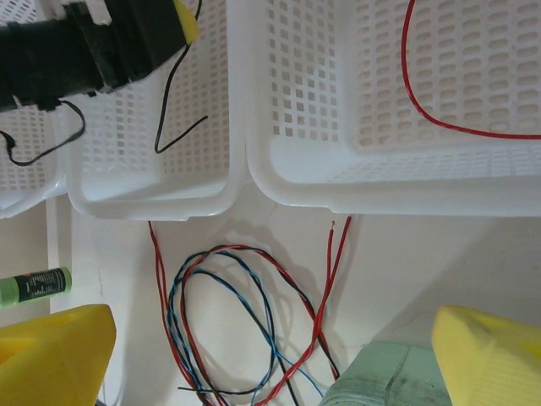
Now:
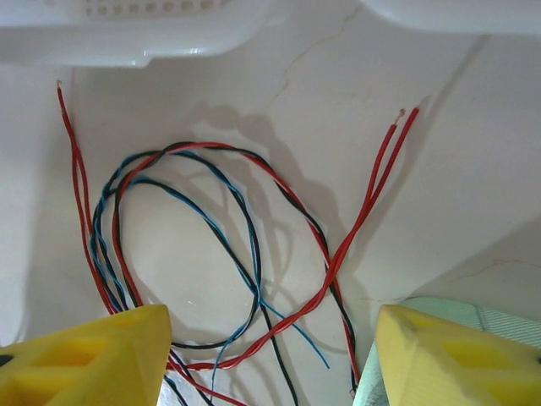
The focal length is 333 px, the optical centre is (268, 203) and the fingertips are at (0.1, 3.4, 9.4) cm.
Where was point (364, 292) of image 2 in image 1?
[342, 341]
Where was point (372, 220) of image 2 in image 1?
[337, 290]
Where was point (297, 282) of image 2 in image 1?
[299, 337]
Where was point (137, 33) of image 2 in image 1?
[181, 207]
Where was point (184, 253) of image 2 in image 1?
[226, 321]
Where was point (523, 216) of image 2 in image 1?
[426, 281]
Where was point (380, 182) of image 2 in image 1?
[335, 264]
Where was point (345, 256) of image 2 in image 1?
[325, 316]
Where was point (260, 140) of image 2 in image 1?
[265, 241]
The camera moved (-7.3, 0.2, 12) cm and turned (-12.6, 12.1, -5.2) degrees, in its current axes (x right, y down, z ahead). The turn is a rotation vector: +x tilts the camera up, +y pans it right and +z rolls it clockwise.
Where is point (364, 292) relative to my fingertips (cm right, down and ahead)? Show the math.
In image 1: (342, 341)
Lens distortion: small
Without the rotation = (342, 341) rotated by (12.6, -12.1, 5.2) degrees = (259, 262)
Parallax in x = 259 − 364 = -105 px
Pixels from centre = 259 − 268 = -9 px
Depth = (focal length × move right − pixels from centre × move ahead) ÷ parallax = (333 × (-7.3) − (-9) × 12) ÷ (-105) = (-2430.9 − (-108)) ÷ (-105) = -2322.9 ÷ (-105) = 22.1 cm
Right of the camera = (x − centre x) × depth ÷ focal length = (364 − 268) × 22.1 ÷ 333 = 6.4 cm
Down from the camera = (y − centre y) × depth ÷ focal length = (292 − 203) × 22.1 ÷ 333 = 5.9 cm
Offset = (right, down, depth) − fingertips = (6.4, 5.9, 22.1) − (0.1, 3.4, 9.4) = (6.3, 2.5, 12.7) cm
Between the fingers? no
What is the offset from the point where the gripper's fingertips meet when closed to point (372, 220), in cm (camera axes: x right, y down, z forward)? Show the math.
In image 1: (337, 290)
Lens distortion: small
Without the rotation = (337, 290) rotated by (12.6, -12.1, 5.2) degrees = (260, 216)
Parallax in x = 260 − 372 = -112 px
Pixels from centre = 260 − 268 = -8 px
Depth = (focal length × move right − pixels from centre × move ahead) ÷ parallax = (333 × (-7.3) − (-8) × 12) ÷ (-112) = (-2430.9 − (-96)) ÷ (-112) = -2334.9 ÷ (-112) = 20.8 cm
Right of the camera = (x − centre x) × depth ÷ focal length = (372 − 268) × 20.8 ÷ 333 = 6.5 cm
Down from the camera = (y − centre y) × depth ÷ focal length = (220 − 203) × 20.8 ÷ 333 = 1.1 cm
Offset = (right, down, depth) − fingertips = (6.5, 1.1, 20.8) − (0.1, 3.4, 9.4) = (6.4, -2.3, 11.4) cm
Between the fingers? no
